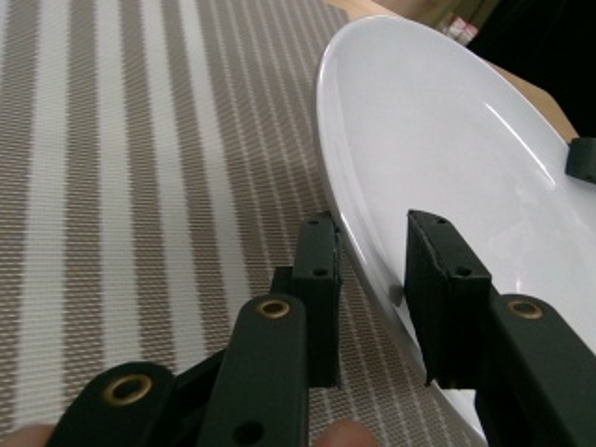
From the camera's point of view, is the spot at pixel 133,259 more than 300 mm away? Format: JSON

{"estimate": false}

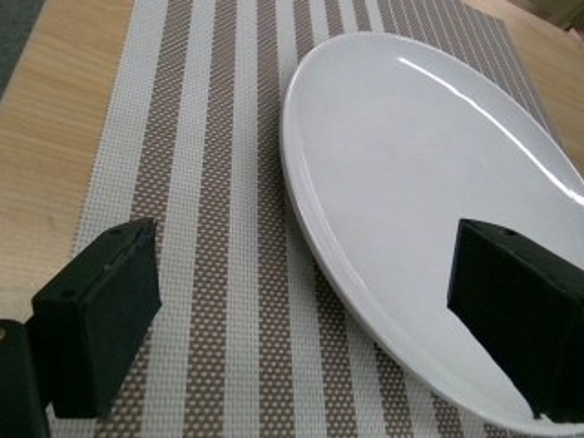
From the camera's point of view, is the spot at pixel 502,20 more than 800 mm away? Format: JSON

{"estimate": false}

